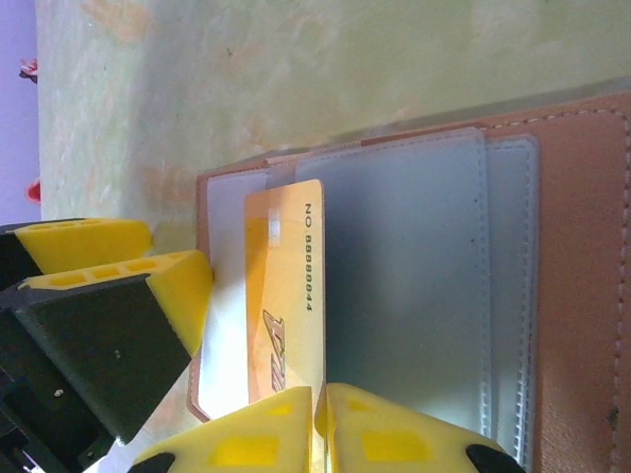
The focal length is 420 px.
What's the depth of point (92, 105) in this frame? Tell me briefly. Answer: 32.4 centimeters, roughly.
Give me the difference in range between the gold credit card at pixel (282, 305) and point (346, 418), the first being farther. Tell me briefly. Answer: About 3.7 centimeters further away.
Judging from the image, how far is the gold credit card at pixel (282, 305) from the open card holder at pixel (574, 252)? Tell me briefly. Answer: Straight line: 6.8 centimeters.
